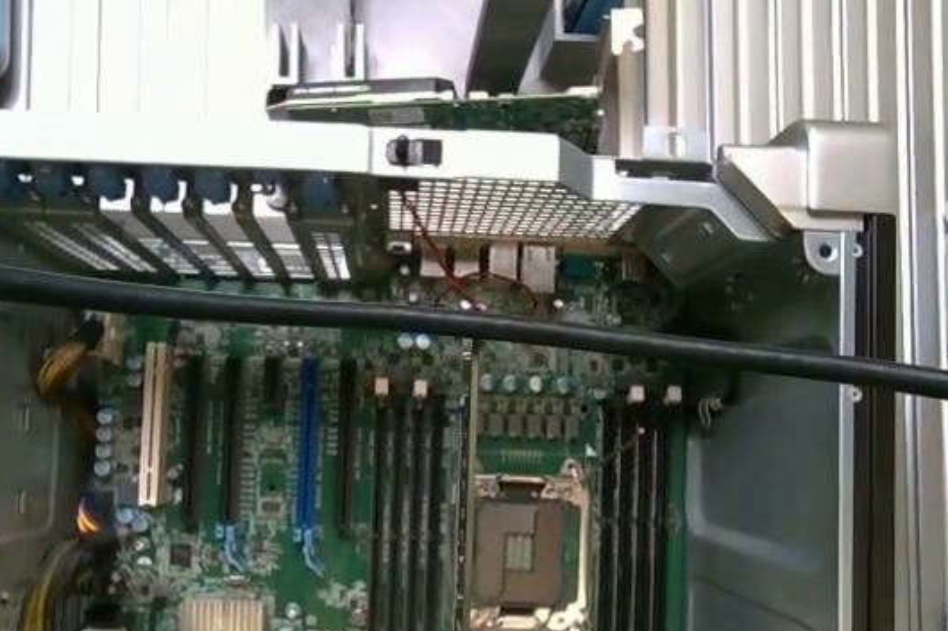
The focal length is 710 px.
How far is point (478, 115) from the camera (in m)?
0.333
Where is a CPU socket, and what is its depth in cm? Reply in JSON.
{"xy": [530, 519], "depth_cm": 38.3}
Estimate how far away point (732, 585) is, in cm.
33.4
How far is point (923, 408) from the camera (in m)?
0.413
